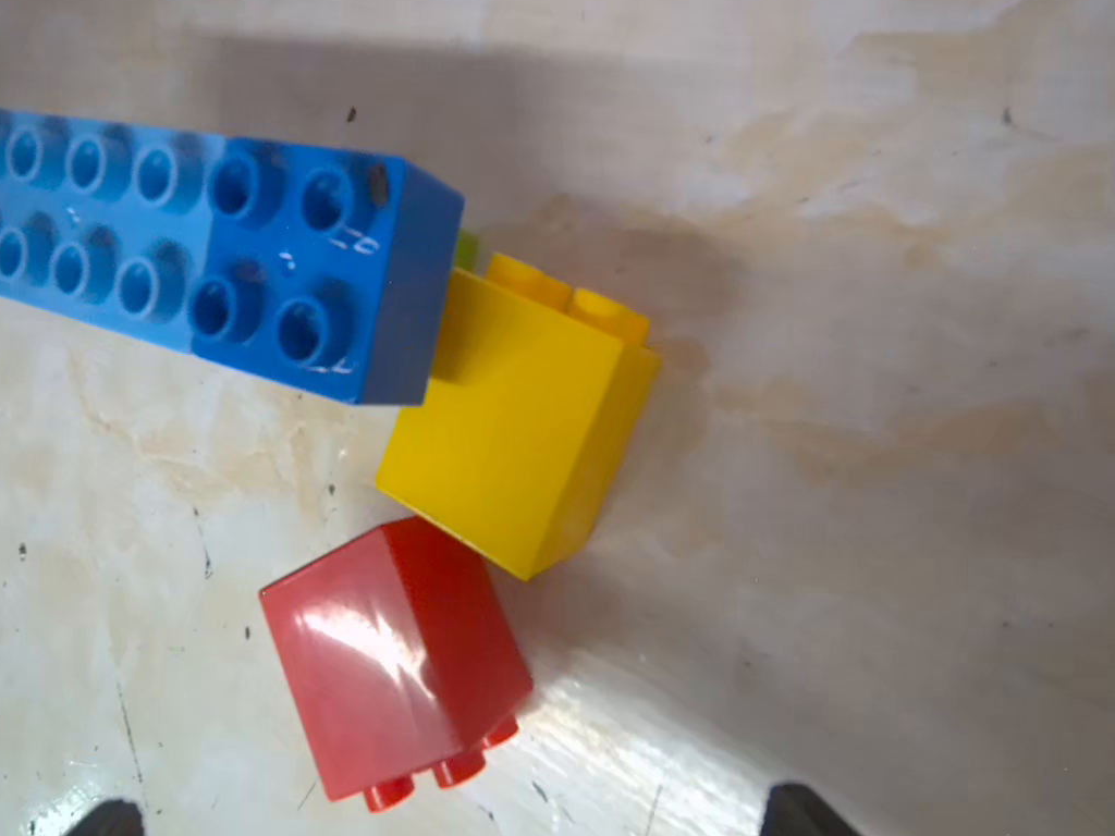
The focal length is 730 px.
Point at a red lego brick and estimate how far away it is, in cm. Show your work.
Location: (389, 628)
Opposite edges: (294, 698), (507, 625)
Size in pixels = √((507 − 294)² + (698 − 625)²) = 225 px
True size ≈ 4.3 cm
Depth = focal length × true size ÷ size in pixels = 730 × 4.3 ÷ 225 = 14.0 cm
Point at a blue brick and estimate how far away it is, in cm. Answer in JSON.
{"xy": [266, 257], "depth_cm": 10.7}
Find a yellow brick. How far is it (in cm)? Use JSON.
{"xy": [505, 452], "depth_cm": 11.9}
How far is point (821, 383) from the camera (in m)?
0.126
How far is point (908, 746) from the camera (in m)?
0.120
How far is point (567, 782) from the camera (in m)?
0.146
